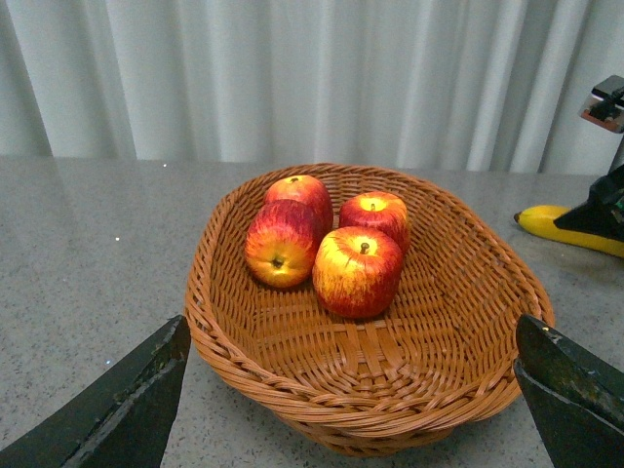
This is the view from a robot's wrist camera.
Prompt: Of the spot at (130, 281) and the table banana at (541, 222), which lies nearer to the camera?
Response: the spot at (130, 281)

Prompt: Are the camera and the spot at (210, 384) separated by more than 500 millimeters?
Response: no

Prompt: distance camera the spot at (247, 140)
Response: ~66.7 centimeters

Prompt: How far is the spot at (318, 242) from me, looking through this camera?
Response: ~32.5 centimeters

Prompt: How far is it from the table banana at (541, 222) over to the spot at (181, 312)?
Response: ~40.4 centimeters

